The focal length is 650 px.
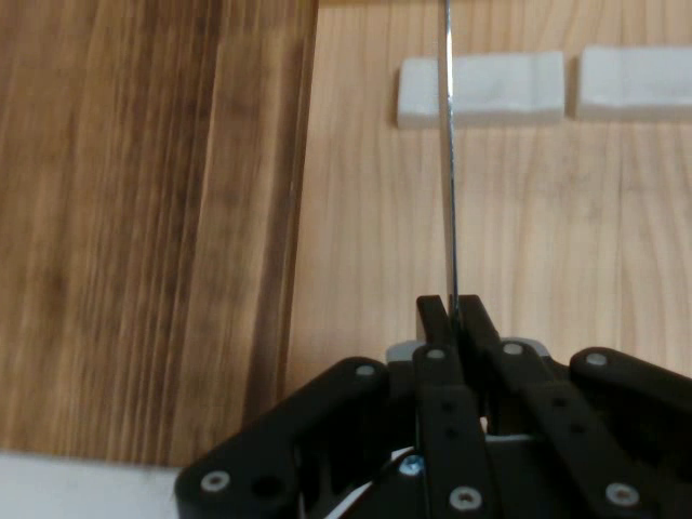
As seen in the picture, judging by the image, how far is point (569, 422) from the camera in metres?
0.112

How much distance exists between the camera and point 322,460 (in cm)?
12.8

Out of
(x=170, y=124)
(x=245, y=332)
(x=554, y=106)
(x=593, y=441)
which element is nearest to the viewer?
(x=593, y=441)

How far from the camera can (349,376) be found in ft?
0.464

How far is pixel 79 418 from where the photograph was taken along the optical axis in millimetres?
324

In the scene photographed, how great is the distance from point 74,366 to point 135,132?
0.126m

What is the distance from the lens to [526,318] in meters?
0.397

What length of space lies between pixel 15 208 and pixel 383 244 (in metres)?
0.214

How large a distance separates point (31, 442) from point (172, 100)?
189mm

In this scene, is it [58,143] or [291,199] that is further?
[58,143]

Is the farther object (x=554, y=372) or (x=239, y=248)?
(x=239, y=248)

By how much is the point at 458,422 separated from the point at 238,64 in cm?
28.2

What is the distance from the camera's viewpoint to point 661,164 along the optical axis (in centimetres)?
40.4

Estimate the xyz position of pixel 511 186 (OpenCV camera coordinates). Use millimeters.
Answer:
(105, -46, 417)

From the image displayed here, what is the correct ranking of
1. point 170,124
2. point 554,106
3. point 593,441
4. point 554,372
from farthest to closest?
point 554,106
point 170,124
point 554,372
point 593,441

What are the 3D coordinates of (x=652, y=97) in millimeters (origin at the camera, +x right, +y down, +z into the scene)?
(184, -97, 397)

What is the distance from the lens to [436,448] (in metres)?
0.106

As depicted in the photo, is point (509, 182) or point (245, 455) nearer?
point (245, 455)

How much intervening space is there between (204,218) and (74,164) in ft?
0.271

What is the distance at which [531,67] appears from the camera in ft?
1.344

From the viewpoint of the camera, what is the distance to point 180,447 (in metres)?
0.312

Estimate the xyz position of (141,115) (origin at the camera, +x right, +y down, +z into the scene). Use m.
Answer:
(-0.110, -0.077, 0.354)

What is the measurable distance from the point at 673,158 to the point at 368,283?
20.2cm
